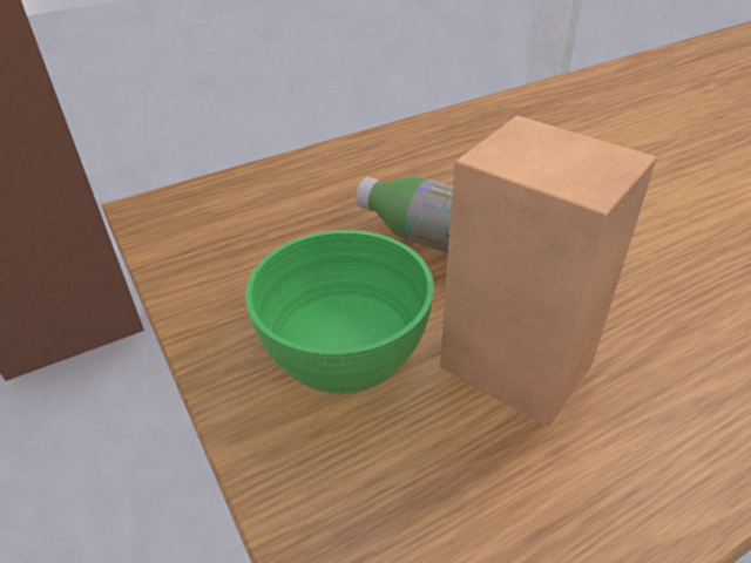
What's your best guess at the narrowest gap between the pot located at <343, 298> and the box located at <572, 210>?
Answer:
1.0 centimetres
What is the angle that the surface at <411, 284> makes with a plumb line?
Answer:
12°
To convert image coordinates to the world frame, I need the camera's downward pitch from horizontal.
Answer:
41°
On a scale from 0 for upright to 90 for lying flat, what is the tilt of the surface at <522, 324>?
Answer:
0°
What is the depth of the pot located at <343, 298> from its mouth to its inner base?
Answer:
5.4 centimetres
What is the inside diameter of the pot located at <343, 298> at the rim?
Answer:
12.5 centimetres
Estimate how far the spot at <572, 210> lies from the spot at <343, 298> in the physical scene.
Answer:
23.6 centimetres
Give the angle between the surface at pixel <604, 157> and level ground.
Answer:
0°
